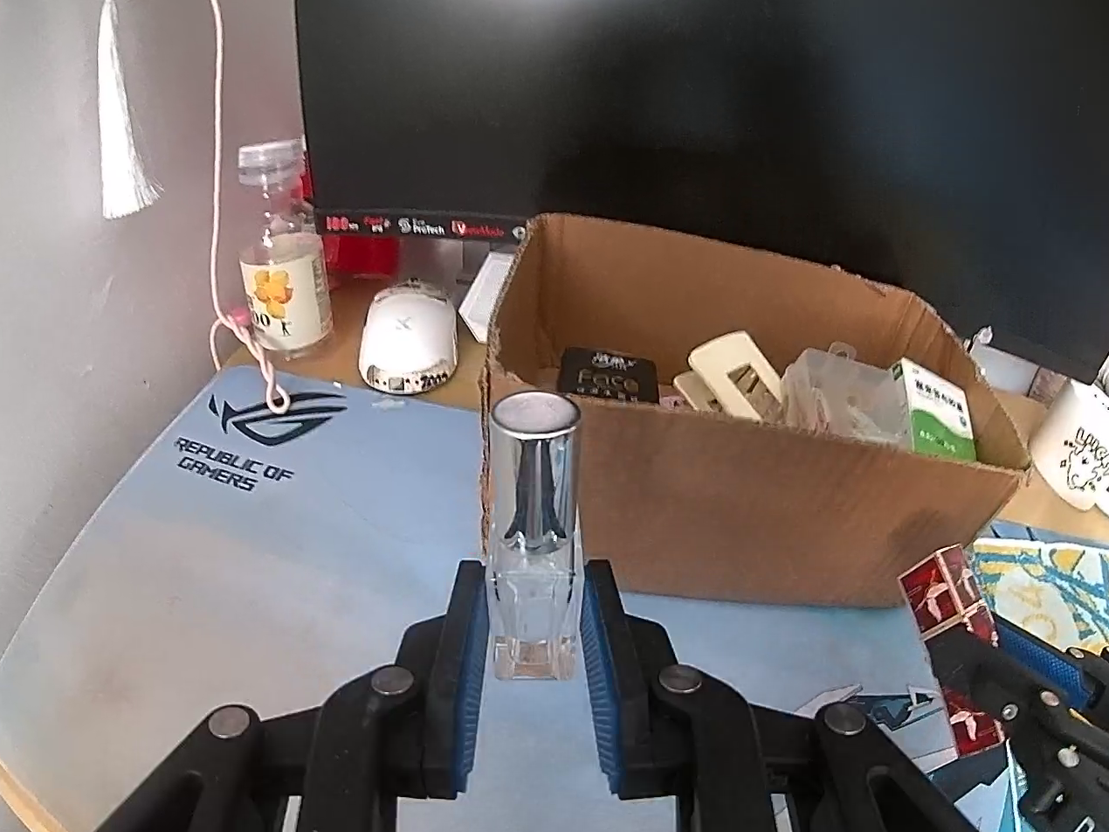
Question: Between the white mouse and the cardboard box at (x=695, y=503), what's closest to the camera?
[A] the cardboard box [B] the white mouse
Answer: A

Question: What is the distance between the camera and the large black monitor?
[A] 22.2cm [B] 13.7cm [C] 8.5cm
Answer: A

Question: Camera distance of the small bottle at (x=282, y=263)?
[A] 15.4cm [B] 28.7cm [C] 8.3cm [D] 4.4cm
Answer: B

Question: From this photo, how wide is the white mouse?
[A] 3.3cm [B] 6.0cm
Answer: B

